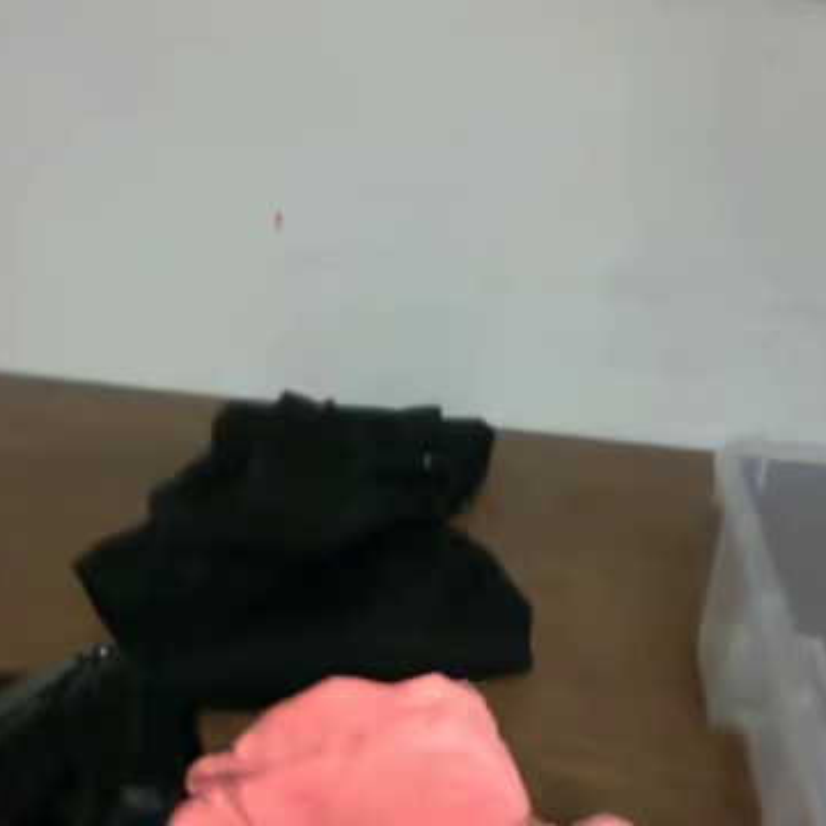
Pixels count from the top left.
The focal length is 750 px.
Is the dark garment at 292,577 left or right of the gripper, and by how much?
10.0 cm left
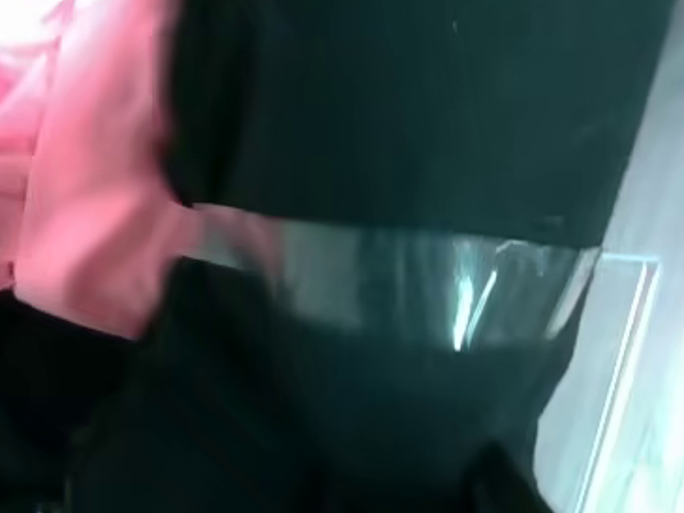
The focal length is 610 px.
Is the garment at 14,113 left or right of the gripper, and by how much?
12.6 cm left
